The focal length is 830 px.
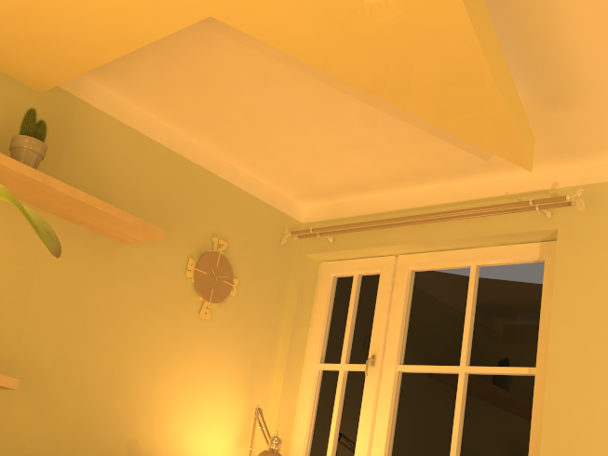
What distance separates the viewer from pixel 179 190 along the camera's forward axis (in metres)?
4.14

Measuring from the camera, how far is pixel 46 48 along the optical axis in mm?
3047

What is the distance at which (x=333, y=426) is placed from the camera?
4.35m

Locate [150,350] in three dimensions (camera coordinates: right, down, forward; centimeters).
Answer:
(-73, 59, 389)

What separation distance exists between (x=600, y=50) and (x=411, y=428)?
6.54 feet

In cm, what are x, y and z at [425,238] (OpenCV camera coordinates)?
(61, 6, 424)

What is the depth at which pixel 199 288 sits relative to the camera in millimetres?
4146

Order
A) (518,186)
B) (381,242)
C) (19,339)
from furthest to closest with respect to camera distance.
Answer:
(381,242), (518,186), (19,339)

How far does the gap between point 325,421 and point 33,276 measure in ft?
5.91

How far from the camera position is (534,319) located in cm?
387

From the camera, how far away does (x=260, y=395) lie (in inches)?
175

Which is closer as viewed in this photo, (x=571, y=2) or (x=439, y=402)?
(x=571, y=2)

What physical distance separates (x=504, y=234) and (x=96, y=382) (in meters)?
2.01

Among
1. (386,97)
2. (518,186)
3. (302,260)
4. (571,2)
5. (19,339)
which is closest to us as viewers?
(571,2)

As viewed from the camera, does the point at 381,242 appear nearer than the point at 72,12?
No

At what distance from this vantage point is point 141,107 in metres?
3.96

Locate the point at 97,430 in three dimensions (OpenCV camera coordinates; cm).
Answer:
(-93, 91, 362)

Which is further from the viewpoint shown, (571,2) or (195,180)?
(195,180)

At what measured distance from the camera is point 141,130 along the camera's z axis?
13.1 ft

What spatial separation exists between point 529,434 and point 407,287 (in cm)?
102

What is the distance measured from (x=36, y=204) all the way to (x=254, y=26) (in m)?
1.35

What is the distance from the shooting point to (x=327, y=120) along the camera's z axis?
3797mm

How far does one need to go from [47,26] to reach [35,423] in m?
1.63
